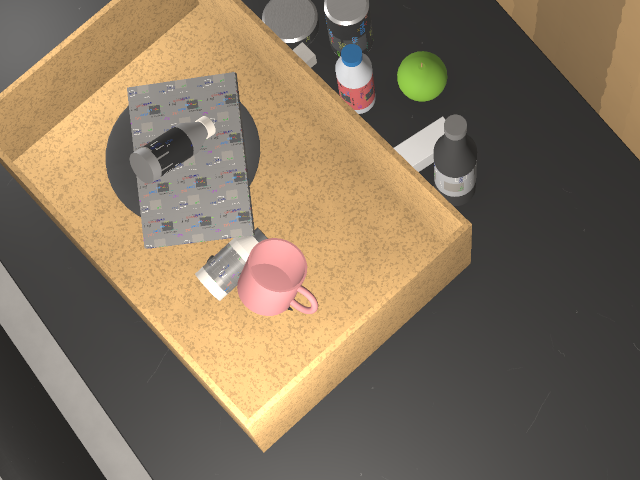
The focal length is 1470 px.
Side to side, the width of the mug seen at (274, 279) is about nine centimetres.
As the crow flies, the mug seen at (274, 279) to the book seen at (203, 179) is seventeen centimetres.
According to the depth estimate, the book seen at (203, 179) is two hundred nine centimetres from the camera.
